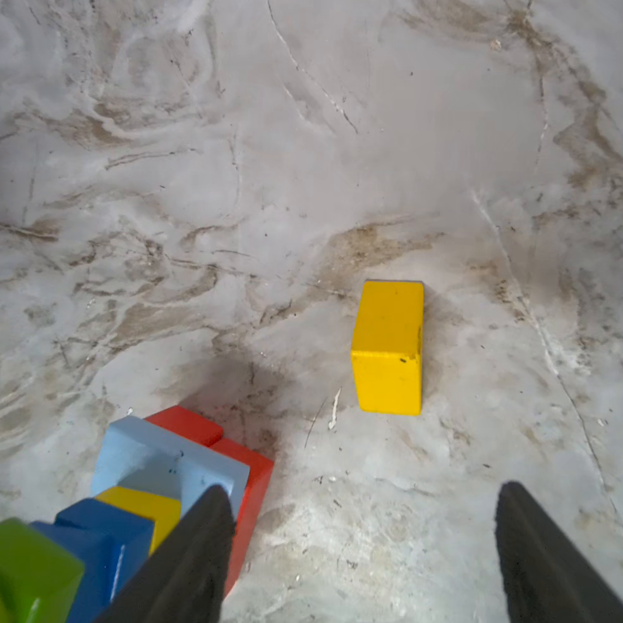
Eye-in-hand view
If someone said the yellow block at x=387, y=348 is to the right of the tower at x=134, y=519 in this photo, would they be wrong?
no

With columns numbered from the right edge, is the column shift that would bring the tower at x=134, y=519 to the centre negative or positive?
negative

